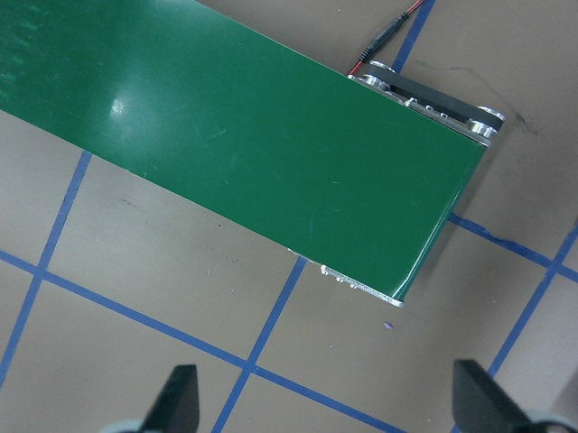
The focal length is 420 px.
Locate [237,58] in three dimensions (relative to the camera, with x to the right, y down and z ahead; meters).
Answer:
(-0.044, -0.128, 0.340)

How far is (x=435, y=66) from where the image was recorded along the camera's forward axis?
40.0 centimetres

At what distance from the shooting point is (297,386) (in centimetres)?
45.4

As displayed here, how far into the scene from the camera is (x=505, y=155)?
411 millimetres

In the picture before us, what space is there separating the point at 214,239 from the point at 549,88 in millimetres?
361

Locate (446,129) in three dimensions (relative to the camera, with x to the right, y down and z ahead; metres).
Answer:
(0.126, -0.071, 0.341)

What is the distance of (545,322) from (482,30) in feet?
0.995

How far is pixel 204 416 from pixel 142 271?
175 millimetres

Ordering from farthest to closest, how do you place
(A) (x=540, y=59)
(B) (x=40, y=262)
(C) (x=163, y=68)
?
(B) (x=40, y=262) > (A) (x=540, y=59) > (C) (x=163, y=68)

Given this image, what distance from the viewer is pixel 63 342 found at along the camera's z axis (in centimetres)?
45.1

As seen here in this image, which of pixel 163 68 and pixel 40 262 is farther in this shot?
pixel 40 262

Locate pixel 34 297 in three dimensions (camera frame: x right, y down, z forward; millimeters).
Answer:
(-275, 87, 444)

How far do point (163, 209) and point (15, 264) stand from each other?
17.0 cm

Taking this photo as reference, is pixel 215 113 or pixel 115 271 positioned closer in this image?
pixel 215 113

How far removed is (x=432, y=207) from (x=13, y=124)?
41.2cm

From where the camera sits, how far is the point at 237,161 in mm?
349

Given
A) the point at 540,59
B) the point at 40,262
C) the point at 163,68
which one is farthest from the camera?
the point at 40,262

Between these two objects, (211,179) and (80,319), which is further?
(80,319)

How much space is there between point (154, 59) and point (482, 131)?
27.4 cm

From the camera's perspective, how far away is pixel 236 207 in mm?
353

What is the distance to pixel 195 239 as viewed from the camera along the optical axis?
1.413ft

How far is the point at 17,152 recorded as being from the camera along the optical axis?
0.421m

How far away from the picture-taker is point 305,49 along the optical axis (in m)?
0.400
